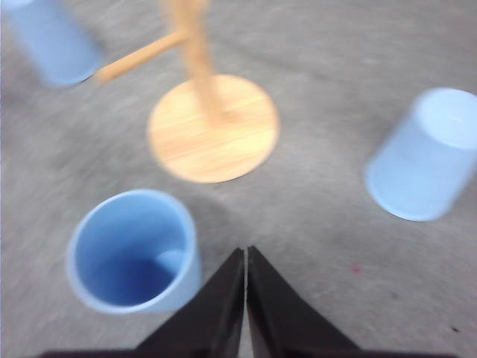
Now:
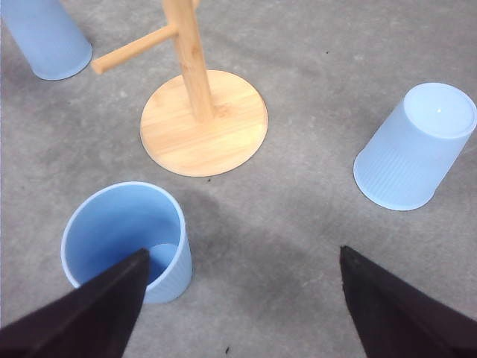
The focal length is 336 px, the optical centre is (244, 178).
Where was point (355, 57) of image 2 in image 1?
[366, 61]
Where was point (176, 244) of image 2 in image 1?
[184, 251]
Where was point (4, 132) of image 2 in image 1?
[15, 137]
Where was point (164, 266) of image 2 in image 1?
[173, 274]
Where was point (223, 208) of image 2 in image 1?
[232, 215]
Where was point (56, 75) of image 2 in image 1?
[67, 80]
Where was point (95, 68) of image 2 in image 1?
[105, 75]
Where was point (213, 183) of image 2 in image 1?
[223, 189]
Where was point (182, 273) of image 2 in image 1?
[191, 282]
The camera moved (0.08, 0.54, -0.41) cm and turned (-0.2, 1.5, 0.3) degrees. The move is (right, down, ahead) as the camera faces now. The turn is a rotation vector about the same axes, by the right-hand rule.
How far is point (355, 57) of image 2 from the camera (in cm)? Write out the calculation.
Same point in image 1: (366, 61)
Lens distortion: small
Without the rotation = (366, 61) rotated by (0.2, -1.5, -0.3) degrees = (356, 60)
Parallax in y = 60 - 57 = 3 px, too small to triangulate
Estimated depth ≈ 44.4 cm
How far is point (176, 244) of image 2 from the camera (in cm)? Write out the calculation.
Same point in image 1: (184, 251)
Lens distortion: small
Without the rotation = (184, 251) rotated by (0.2, -1.5, -0.3) degrees = (175, 250)
Parallax in y = 250 - 244 = 6 px, too small to triangulate
Estimated depth ≈ 32.9 cm
